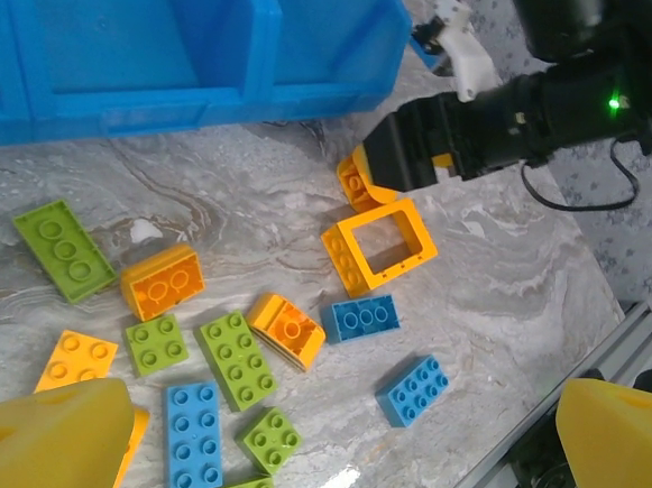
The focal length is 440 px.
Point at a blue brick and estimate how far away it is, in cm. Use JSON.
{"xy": [193, 472], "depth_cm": 26.6}
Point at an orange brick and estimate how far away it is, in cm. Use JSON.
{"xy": [161, 282], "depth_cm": 28.7}
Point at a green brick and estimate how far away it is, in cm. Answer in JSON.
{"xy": [52, 231], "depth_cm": 28.1}
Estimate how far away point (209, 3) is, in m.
0.346
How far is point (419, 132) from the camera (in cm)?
31.8
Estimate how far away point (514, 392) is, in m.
0.460
